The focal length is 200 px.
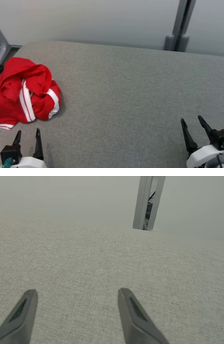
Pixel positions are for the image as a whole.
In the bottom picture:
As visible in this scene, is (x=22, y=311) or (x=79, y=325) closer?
(x=22, y=311)

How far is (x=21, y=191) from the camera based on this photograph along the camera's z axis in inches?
25.40

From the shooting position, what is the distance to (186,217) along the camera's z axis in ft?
2.05

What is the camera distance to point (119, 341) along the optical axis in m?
0.17

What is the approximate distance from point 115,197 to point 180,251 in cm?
35.9

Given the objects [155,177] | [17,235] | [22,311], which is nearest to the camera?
[22,311]

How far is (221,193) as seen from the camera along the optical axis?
0.57 m

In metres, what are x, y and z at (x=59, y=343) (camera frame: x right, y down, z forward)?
(-0.044, 0.070, 0.162)

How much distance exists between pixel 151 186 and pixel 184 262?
0.37 meters

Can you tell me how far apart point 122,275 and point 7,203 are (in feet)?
2.08

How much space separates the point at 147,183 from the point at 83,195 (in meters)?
0.19

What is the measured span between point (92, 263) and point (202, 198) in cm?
45.7

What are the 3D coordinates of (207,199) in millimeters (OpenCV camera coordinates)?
(253, -164, 588)

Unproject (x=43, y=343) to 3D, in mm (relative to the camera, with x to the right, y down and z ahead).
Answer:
(-57, 71, 160)

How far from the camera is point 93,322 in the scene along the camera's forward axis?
184mm

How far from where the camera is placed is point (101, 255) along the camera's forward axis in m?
0.28

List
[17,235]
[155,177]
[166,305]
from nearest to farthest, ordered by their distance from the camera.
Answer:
[166,305] → [17,235] → [155,177]

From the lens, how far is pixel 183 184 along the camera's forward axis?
0.58 metres

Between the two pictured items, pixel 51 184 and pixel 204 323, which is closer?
pixel 204 323

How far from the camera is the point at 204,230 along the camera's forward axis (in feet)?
2.08

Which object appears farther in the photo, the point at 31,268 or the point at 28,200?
the point at 28,200

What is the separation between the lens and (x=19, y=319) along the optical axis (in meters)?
0.08
